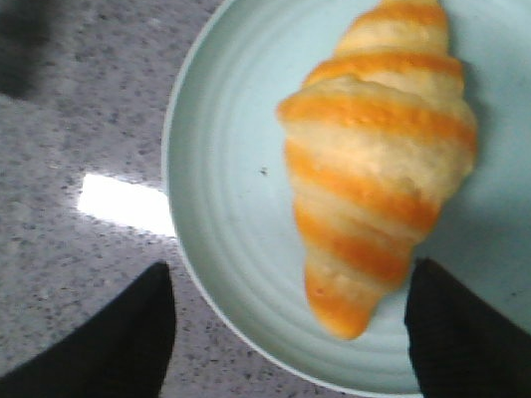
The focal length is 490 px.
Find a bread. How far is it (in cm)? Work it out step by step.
Position in the image: (379, 122)
Opposite edges: (289, 172), (475, 142)
Size in pixels = sqrt((475 - 289)**2 + (172 - 142)**2) = 188 px
Real size ~ 7.5 cm
Distance = focal length * real size / size in pixels = 490 * 7.5 / 188 = 19.5 cm
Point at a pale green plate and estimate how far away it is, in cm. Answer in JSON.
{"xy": [525, 235], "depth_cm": 21.3}
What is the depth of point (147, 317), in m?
0.094
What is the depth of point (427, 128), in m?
0.186
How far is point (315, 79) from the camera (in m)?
0.200
